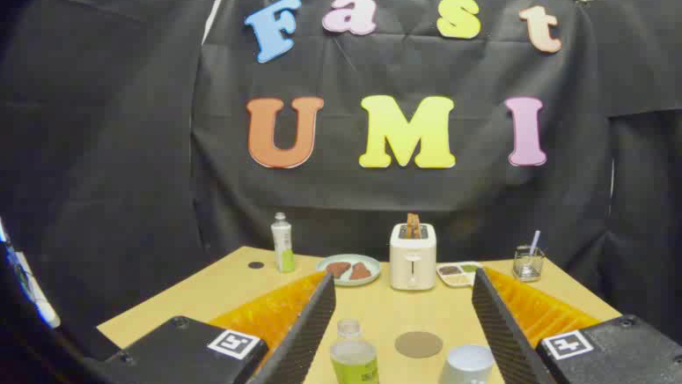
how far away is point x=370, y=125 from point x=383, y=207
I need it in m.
They're about 0.344 m apart.
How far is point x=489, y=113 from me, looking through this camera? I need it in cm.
About 90.6 cm.
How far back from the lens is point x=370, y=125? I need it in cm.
I'd estimate 101.0 cm.
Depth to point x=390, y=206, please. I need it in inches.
About 39.2 in.
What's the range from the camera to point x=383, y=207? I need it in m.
It's roughly 0.999 m from the lens.
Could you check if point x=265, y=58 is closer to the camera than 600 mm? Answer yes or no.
No
